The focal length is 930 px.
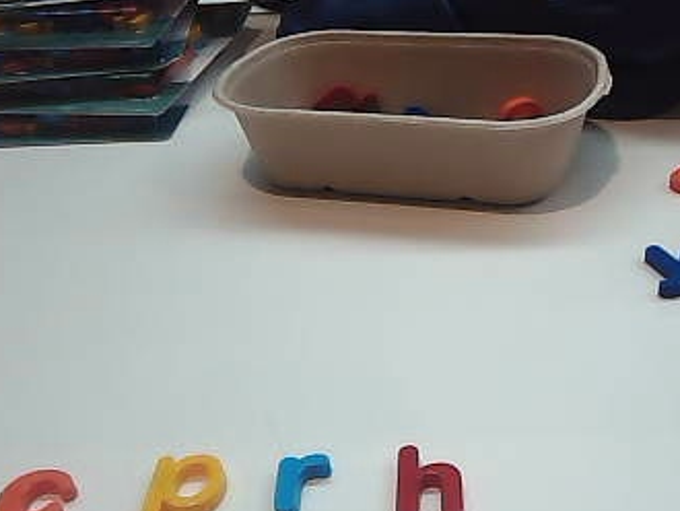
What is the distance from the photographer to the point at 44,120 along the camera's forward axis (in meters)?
0.573

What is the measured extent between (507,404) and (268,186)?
20.9 cm

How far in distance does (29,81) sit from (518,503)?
41.9cm

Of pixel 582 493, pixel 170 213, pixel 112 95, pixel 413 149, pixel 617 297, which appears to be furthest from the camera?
pixel 112 95

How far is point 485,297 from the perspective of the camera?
1.237ft

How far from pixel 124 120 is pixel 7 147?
0.215ft

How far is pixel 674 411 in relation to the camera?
11.97 inches

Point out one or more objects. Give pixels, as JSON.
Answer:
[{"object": "tray", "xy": [415, 112]}]

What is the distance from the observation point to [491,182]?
429 mm

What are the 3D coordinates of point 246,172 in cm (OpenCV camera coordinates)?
(-4.8, -4.3, 50.2)

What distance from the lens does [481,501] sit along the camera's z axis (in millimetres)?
281

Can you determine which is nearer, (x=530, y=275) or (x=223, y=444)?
(x=223, y=444)

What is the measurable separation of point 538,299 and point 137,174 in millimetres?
241

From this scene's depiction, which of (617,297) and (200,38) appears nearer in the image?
(617,297)

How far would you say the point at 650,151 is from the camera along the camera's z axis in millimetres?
473

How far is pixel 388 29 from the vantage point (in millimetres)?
555

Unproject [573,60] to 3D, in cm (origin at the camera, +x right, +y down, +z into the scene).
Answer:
(11.7, -9.8, 46.9)

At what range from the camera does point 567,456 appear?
11.51 inches
